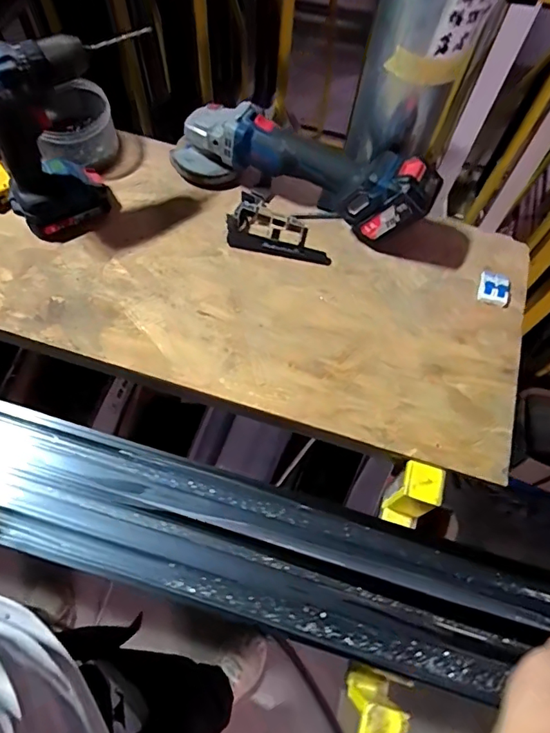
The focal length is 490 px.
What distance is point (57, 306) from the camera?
0.633m

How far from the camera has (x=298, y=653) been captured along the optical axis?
123.7 centimetres

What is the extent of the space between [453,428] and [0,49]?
0.643m

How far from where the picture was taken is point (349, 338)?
0.636 meters

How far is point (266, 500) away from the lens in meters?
0.524

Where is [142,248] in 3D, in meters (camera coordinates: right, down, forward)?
(-0.184, -0.163, 0.681)

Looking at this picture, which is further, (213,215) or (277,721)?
(277,721)

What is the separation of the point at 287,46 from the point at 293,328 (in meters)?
0.512

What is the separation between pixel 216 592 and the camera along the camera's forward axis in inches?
19.09

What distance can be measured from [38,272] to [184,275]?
0.632ft

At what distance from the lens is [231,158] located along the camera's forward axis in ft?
2.232

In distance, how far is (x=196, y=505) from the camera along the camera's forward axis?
52.0 centimetres

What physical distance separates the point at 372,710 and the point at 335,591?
0.117 meters

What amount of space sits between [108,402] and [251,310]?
21.25 inches

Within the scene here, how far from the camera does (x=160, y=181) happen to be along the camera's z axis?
71.5cm

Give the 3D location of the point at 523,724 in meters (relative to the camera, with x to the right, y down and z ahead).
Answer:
(0.189, 0.273, 0.373)

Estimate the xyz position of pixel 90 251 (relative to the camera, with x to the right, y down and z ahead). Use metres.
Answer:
(-0.252, -0.157, 0.669)

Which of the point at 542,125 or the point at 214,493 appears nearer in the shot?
the point at 214,493

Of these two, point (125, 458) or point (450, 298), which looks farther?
point (450, 298)

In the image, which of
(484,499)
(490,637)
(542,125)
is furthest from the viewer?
(484,499)

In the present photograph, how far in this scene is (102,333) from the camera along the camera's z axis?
61.7 cm

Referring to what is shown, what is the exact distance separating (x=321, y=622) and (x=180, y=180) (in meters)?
0.603

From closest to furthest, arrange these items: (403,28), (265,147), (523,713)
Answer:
1. (523,713)
2. (403,28)
3. (265,147)
